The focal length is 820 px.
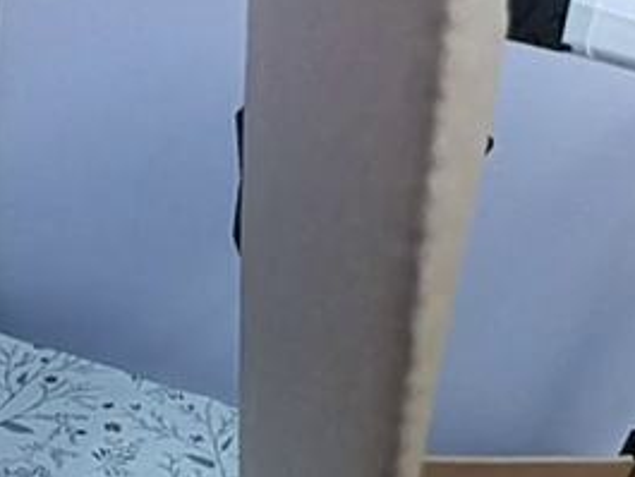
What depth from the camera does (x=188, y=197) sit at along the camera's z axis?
33.20 inches

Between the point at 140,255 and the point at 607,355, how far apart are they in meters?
0.500

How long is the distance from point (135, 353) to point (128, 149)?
9.05 inches

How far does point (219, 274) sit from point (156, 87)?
0.206m

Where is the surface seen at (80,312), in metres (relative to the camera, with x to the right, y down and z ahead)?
(-0.271, 0.081, 0.908)

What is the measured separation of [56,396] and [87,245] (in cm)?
19.4

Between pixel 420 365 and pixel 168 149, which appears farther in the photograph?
pixel 168 149

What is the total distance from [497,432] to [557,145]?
303mm

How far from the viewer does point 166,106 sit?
0.827 metres

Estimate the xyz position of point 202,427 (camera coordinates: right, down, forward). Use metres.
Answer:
(-0.109, 0.177, 0.752)

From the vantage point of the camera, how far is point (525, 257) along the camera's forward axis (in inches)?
30.49

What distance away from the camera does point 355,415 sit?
6.2cm

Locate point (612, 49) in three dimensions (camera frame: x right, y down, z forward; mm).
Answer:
(165, -111, 439)

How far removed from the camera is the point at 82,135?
2.813 ft

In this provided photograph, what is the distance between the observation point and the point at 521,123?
0.746 m

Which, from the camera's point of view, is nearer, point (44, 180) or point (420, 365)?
point (420, 365)

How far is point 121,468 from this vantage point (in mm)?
665

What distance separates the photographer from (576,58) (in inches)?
28.32

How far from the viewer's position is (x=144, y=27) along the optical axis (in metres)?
0.813

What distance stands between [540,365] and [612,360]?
0.074 m
